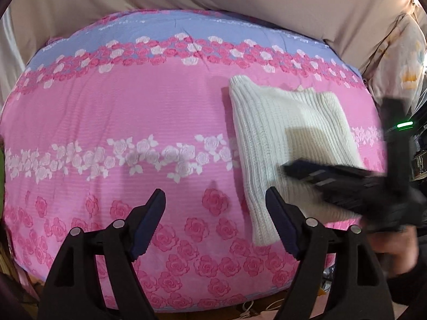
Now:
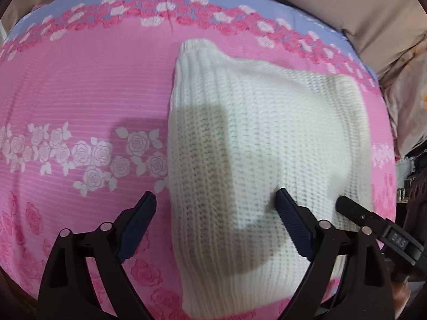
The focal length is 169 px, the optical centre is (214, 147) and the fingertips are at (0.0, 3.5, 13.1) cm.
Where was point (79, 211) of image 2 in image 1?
[175, 193]
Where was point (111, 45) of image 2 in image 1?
[167, 80]
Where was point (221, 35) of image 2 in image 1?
[240, 68]
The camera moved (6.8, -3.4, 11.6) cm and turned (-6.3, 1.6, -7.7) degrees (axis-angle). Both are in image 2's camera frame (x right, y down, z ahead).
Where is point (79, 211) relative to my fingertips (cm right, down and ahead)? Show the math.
Same point in image 1: (175, 193)
Lens distortion: too large to triangulate
Depth ≈ 12.2 cm
Right of the camera ≈ -14.0 cm
Down from the camera ≈ 6.6 cm
From the fingertips = (right, down, depth) − fingertips = (-14.0, 6.6, 12.2) − (0.0, 3.5, 13.1) = (-14.0, 3.1, -0.9) cm
If I closed now, would that point be between the fingertips? no
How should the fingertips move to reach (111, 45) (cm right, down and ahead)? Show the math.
Same point in image 1: (167, 80)
Lens distortion: too large to triangulate
Depth ≈ 17.7 cm
Right of the camera ≈ -15.0 cm
Down from the camera ≈ -14.8 cm
From the fingertips = (right, down, depth) − fingertips = (-15.0, -14.8, 17.7) − (0.0, 3.5, 13.1) = (-15.0, -18.3, 4.6) cm
If I closed now, would that point be between the fingertips? no
